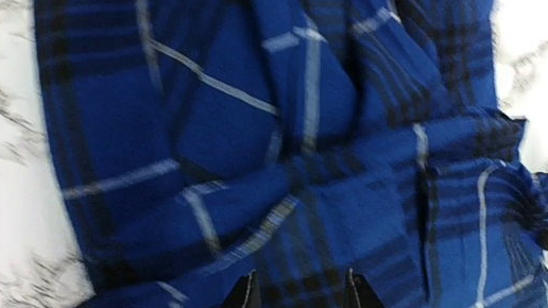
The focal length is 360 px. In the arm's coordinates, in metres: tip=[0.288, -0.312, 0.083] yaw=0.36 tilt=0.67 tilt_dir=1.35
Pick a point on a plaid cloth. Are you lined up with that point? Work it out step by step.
Plaid cloth: pixel (262, 15)
Going straight down, the gripper lands at: (260, 253)
Error right in the picture: about 0.002 m
Error up in the picture: about 0.094 m
Picture right, in the arm's axes = (cos(yaw), sin(yaw)) = (cos(0.36), sin(0.36)) = (0.936, 0.352)
Picture up, in the arm's axes = (-sin(yaw), cos(yaw)) = (-0.352, 0.936)
Move = error right * picture right + error up * picture up = 0.002 * (0.936, 0.352) + 0.094 * (-0.352, 0.936) = (-0.031, 0.089) m
Goal = tip + move = (0.288, -0.312) + (-0.031, 0.089) = (0.257, -0.223) m
Length of the move = sqrt((-0.031)^2 + 0.089^2) = 0.094 m
Lined up (within 0.02 m)? 0.094 >= 0.02, so no
